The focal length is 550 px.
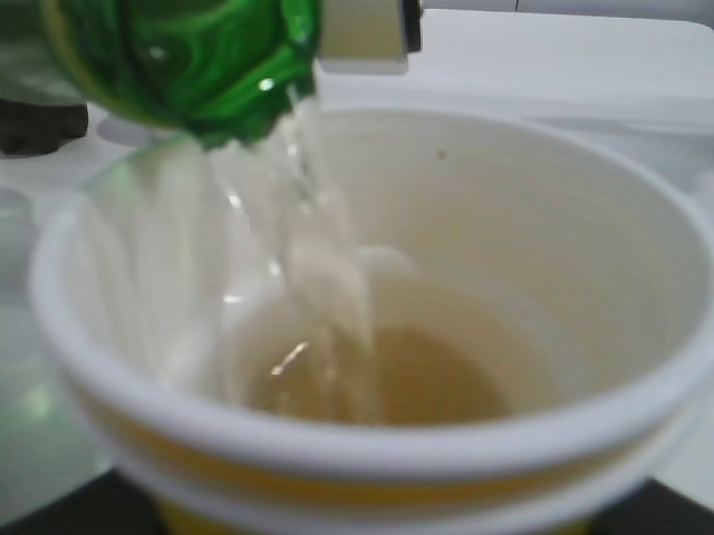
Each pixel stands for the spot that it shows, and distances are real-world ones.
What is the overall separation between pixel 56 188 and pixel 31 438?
158 mm

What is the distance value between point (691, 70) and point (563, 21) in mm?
150

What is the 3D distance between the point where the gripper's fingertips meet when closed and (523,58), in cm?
40.5

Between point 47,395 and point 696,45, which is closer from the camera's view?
point 47,395

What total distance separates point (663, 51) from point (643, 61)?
0.037 metres

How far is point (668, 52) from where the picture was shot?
45.8 centimetres

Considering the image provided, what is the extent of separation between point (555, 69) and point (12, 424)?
0.414 m

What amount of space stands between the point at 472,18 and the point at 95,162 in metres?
0.398

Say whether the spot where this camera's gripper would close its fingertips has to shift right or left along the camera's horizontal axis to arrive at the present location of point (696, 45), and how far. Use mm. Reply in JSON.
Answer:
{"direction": "right", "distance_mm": 288}

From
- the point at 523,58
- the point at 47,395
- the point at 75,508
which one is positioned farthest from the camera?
the point at 523,58

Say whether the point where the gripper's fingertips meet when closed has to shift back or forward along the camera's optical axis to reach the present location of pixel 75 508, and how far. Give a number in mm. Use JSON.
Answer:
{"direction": "back", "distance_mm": 55}

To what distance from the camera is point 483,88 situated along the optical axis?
1.306 feet

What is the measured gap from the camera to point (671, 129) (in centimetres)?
33.9

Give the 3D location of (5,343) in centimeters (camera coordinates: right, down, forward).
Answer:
(-12.7, 3.4, 20.0)

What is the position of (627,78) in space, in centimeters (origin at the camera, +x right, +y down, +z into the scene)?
(20.1, -12.7, 41.1)

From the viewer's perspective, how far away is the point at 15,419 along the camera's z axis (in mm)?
173

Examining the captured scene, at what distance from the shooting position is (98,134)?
0.337 metres

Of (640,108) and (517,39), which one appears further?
(517,39)

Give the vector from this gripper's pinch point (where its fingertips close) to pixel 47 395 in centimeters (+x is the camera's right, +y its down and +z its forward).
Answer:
(-10.4, 1.2, 6.1)

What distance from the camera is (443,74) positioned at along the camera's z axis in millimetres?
424

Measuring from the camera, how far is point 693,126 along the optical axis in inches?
13.50

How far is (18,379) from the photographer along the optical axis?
187 mm

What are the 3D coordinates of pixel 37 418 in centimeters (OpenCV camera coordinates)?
(-10.0, 5.3, 17.4)

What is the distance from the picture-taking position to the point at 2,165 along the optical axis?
30.7 cm

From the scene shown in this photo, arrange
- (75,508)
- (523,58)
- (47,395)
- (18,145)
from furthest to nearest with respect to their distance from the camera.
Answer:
(523,58)
(18,145)
(47,395)
(75,508)
